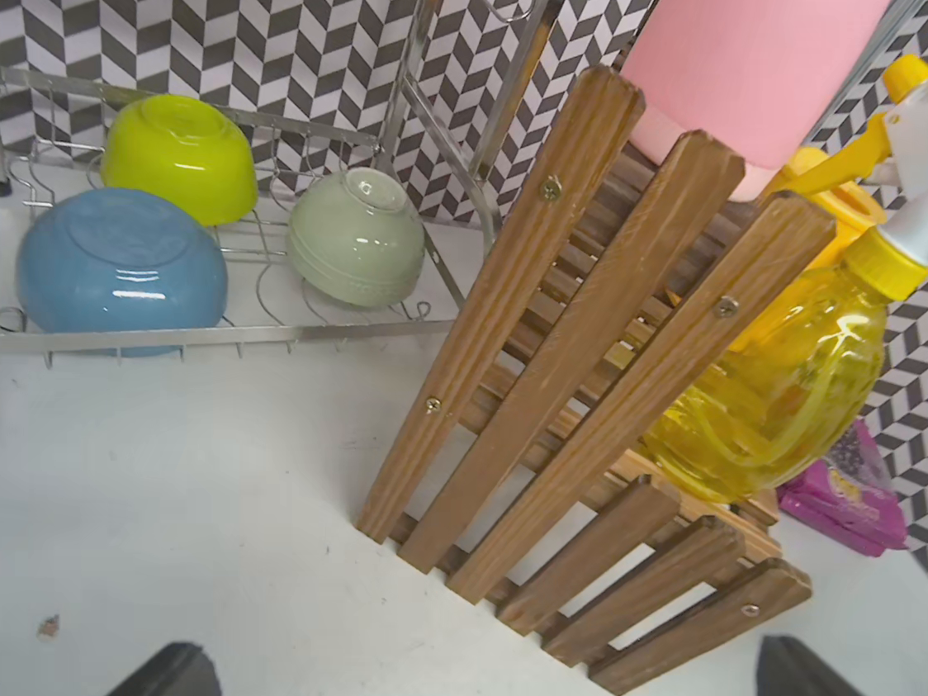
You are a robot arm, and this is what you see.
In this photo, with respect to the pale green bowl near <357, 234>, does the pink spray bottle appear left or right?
Right
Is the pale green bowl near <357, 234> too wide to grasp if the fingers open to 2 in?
Yes
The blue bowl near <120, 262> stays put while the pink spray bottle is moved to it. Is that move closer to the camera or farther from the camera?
Farther
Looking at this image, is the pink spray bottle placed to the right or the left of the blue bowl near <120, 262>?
Right
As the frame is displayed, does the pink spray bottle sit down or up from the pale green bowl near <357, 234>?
Up
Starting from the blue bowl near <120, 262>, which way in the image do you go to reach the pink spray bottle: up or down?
Up
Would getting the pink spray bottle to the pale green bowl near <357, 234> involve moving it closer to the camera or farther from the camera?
Farther
